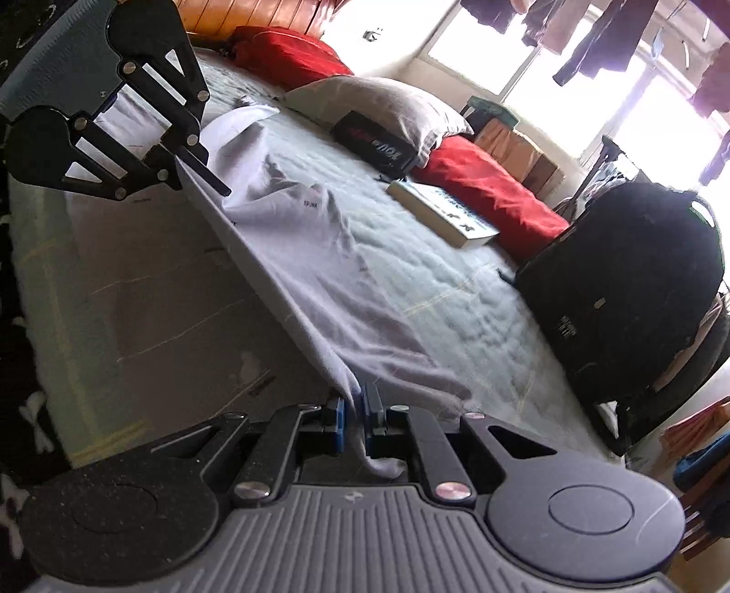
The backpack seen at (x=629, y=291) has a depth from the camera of 43.3 centimetres.
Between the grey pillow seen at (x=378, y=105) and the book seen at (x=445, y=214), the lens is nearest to the book.
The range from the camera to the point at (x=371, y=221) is 43.4 centimetres.
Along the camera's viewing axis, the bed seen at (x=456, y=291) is 41.7 centimetres out.
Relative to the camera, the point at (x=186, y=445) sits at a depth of 7.0 centimetres.
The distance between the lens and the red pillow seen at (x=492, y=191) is 79.8 centimetres.
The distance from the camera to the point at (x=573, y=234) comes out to 55.7 centimetres.
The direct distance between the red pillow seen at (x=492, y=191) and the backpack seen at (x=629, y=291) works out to 47.2 centimetres.
